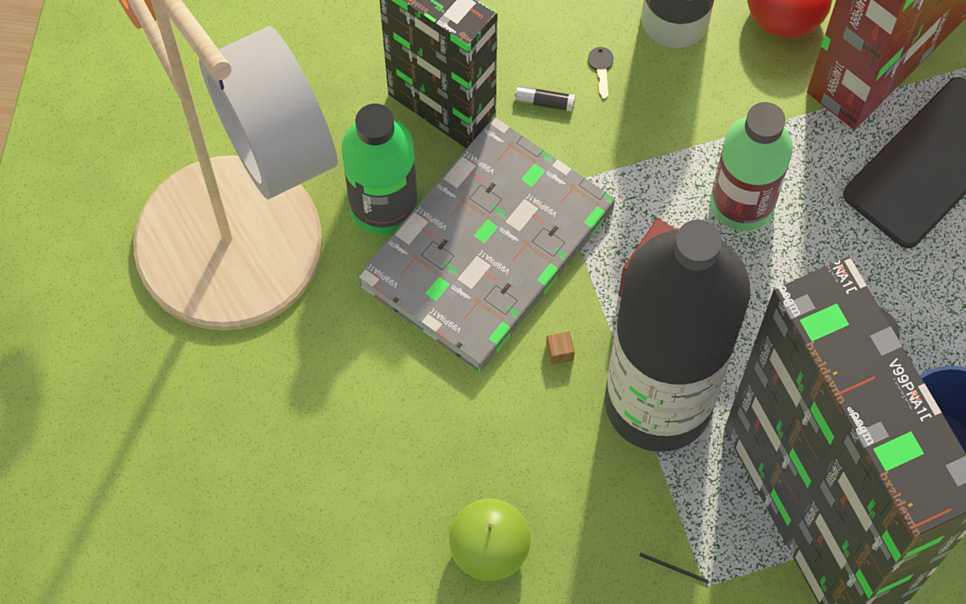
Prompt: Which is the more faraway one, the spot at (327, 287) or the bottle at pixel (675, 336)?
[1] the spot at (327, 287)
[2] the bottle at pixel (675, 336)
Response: [1] the spot at (327, 287)

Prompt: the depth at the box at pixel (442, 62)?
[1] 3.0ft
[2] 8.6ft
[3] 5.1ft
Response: [3] 5.1ft

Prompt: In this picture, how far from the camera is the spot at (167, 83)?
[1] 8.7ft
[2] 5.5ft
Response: [2] 5.5ft

